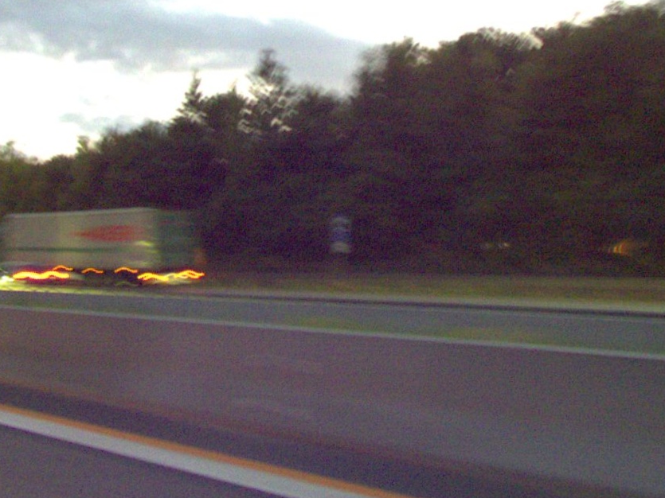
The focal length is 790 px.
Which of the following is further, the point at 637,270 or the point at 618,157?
the point at 618,157

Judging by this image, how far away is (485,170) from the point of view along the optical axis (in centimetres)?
4147

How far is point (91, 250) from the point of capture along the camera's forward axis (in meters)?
40.6

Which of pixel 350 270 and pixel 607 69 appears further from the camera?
pixel 350 270

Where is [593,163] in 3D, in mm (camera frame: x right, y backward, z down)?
(11311, -35849, -3653)

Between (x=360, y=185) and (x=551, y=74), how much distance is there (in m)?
10.8

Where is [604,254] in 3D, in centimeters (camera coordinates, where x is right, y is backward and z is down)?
(1143, -3480, 19)

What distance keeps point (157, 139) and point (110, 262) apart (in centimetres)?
1585

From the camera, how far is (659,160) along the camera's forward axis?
3593 centimetres

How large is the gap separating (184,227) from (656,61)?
70.4ft

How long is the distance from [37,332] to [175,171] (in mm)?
43083

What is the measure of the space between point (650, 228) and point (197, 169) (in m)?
34.4

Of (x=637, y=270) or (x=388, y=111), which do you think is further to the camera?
(x=388, y=111)

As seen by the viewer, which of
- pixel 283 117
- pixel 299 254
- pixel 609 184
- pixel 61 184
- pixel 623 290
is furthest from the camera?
pixel 61 184

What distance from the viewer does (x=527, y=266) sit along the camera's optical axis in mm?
35683

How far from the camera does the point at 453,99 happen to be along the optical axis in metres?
41.4

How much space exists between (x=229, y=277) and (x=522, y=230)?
17292mm

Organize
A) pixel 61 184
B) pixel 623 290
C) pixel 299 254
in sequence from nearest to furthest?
pixel 623 290 → pixel 299 254 → pixel 61 184

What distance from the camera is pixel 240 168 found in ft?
156

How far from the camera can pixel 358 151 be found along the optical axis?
4172 centimetres

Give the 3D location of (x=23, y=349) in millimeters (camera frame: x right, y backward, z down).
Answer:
(-3449, -8613, 1097)

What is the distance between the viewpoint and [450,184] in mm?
42201

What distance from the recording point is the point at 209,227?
3812cm
